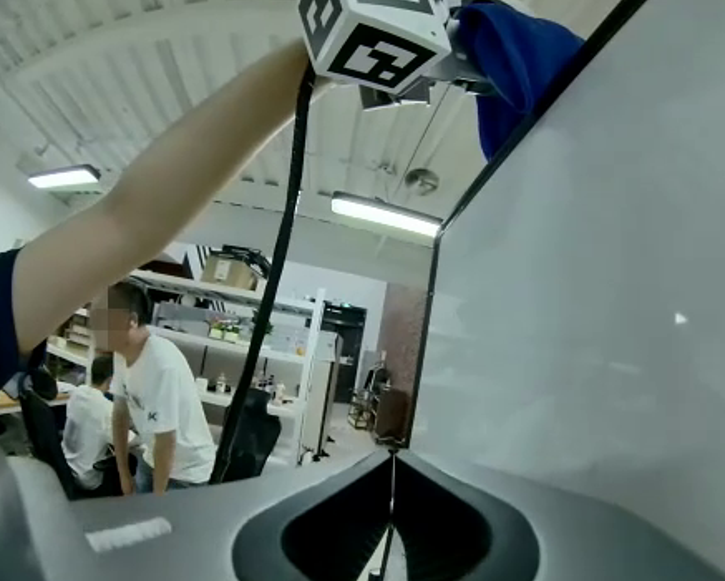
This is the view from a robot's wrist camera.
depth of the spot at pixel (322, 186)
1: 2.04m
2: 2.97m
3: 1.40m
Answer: 1
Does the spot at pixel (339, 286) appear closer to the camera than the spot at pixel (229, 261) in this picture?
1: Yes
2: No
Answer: 2
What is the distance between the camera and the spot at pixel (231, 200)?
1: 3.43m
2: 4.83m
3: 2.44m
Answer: 3
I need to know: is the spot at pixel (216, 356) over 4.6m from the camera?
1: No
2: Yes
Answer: 1
